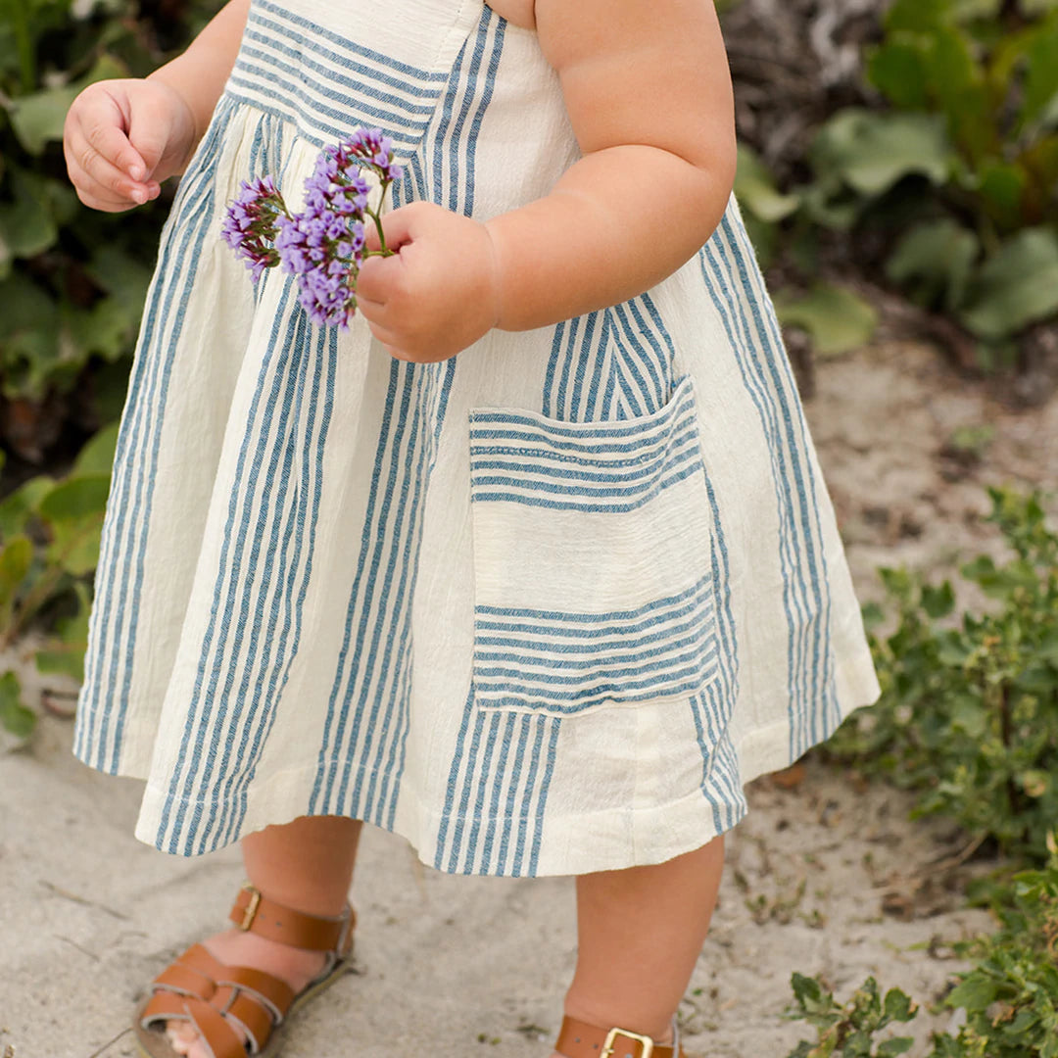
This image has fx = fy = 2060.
**Question:** the depth at the patch pocket at column 591, row 558 (centimetres)? Answer in JSON.
**Answer:** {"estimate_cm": 79.4}

**Question:** What width must the gripper clear to close on the patch pocket at column 591, row 558 (centimetres)? Answer in JSON.
**Answer:** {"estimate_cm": 9.1}

**Question:** The purple flower at column 316, row 224 — how wide is it in reality (centimetres)? Answer in JSON.
**Answer:** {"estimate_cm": 6.4}

**Question:** Work out how far the patch pocket at column 591, row 558 is from the purple flower at column 316, row 224. [centimetres] Answer in JSON.
**Answer:** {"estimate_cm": 19.3}

**Question:** Distance of the purple flower at column 316, row 224 from the lens (centimetres)? Answer in JSON.
**Answer:** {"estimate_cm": 66.5}

